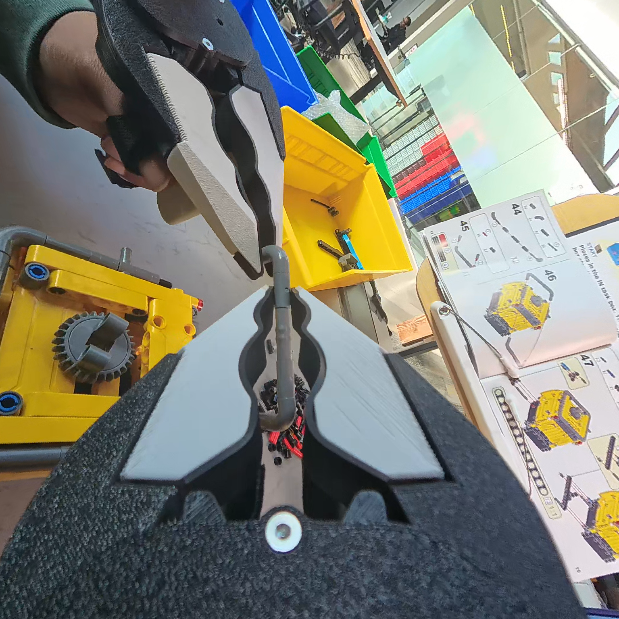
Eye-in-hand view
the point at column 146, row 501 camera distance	56 mm
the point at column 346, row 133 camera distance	610 mm
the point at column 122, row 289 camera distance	138 mm
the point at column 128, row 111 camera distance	147 mm
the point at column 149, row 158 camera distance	153 mm
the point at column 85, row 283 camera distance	126 mm
